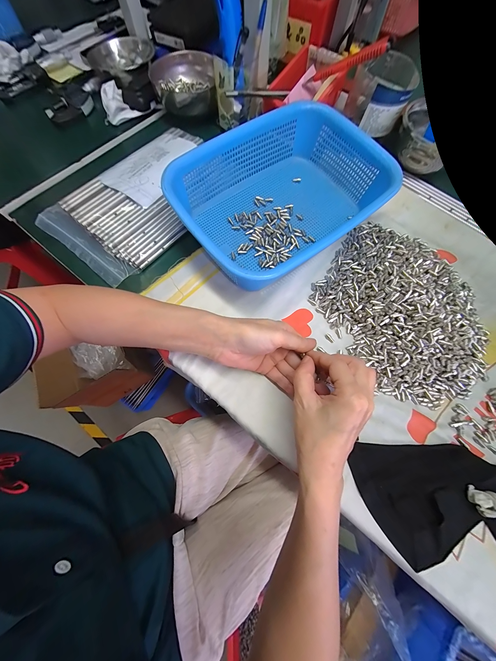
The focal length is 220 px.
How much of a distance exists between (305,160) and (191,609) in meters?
0.699

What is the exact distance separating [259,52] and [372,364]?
0.489 meters

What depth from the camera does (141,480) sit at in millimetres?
349

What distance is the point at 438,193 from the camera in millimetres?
368

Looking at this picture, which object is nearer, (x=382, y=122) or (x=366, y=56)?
(x=366, y=56)

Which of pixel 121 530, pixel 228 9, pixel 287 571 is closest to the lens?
pixel 287 571

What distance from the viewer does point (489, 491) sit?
22.1cm

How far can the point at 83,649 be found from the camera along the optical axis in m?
0.145

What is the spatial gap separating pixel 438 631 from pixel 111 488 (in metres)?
0.870

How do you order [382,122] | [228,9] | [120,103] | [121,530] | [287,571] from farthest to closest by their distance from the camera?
[120,103]
[382,122]
[228,9]
[121,530]
[287,571]

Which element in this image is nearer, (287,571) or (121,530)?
(287,571)

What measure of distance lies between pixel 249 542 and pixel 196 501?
10.8 centimetres

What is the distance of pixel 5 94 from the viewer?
1.448 feet

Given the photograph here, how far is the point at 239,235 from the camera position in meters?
0.326

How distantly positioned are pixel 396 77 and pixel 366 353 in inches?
18.99

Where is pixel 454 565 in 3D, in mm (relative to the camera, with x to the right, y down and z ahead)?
(198, 226, 208)

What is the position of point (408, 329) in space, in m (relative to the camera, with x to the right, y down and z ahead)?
(0.202, -0.001, 0.273)

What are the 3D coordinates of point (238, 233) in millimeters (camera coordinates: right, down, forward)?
(-14, -146, 327)

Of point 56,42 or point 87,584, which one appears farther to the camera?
point 56,42

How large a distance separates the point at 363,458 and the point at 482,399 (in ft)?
0.554

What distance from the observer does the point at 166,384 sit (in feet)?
3.015

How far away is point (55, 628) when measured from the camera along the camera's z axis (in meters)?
0.134

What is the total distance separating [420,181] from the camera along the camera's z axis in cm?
37.9
